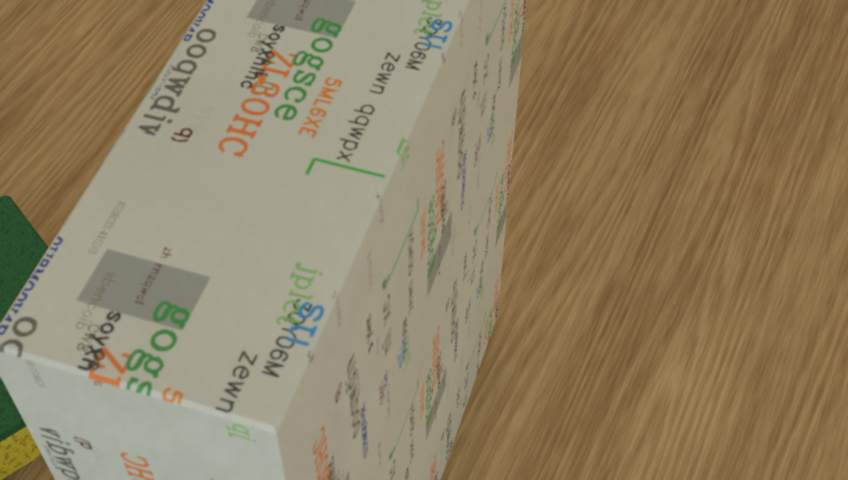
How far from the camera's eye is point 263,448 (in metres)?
0.194

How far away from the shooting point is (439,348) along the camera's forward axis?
0.327m

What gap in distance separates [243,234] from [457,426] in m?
0.213

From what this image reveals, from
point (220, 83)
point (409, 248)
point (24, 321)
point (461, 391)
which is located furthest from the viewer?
point (461, 391)

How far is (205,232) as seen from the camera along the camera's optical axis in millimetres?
211

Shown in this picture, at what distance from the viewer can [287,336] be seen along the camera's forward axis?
0.198 metres

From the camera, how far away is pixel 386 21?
0.798ft

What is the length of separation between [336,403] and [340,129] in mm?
51

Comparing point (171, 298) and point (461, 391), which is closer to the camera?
point (171, 298)

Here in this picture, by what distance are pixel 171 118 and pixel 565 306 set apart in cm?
24.4

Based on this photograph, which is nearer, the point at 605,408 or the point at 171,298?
the point at 171,298

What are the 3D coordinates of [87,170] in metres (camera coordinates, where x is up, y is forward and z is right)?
(0.028, 0.483, -0.134)

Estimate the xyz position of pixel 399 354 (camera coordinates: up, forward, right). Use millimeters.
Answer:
(-26, 272, -5)

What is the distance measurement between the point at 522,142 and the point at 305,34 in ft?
0.853

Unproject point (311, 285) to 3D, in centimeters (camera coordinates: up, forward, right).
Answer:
(-0.8, 20.4, -1.9)

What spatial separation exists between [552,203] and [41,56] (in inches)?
9.00

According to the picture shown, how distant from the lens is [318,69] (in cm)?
23.5

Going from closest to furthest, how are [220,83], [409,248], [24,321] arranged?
[24,321], [220,83], [409,248]

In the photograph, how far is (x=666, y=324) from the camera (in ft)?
1.444

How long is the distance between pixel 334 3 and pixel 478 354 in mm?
194

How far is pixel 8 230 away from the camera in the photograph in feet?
1.414

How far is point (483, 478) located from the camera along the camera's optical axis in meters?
0.403

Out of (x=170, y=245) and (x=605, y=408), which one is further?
(x=605, y=408)
